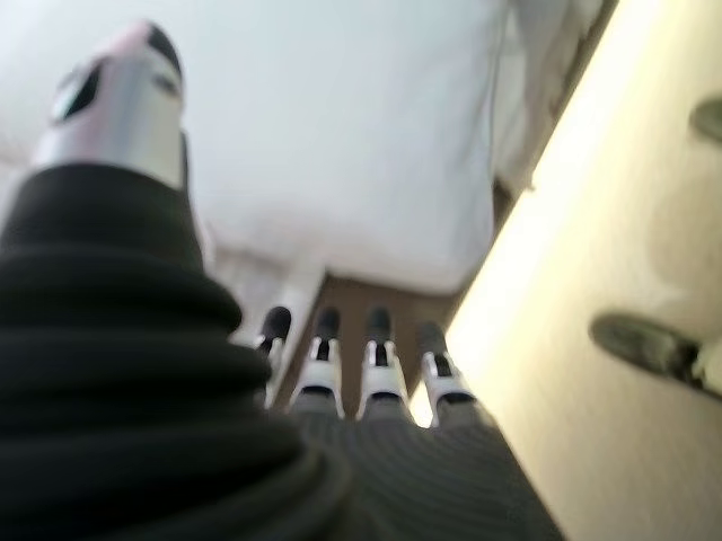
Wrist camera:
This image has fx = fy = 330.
Please verify whether the lens is less than 33 centimetres from the overhanging duvet @ column 337, row 135. Return JSON.
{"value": true}

nearer the camera? the spot at column 236, row 185 or the spot at column 496, row 69
Return JSON.
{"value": "spot at column 496, row 69"}

Depth estimate for the spot at column 357, row 114, please. Measure in cm. Return JSON.
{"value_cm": 21.9}

Estimate depth: the spot at column 308, row 122. Measure in cm. Return JSON.
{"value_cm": 22.9}

